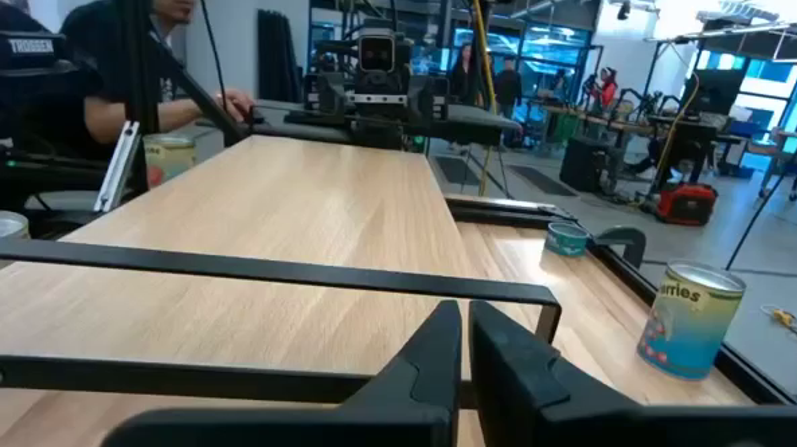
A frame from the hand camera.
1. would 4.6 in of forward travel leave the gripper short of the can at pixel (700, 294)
yes
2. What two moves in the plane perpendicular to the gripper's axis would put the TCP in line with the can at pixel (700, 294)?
Go 234 mm to the right and 125 mm down.
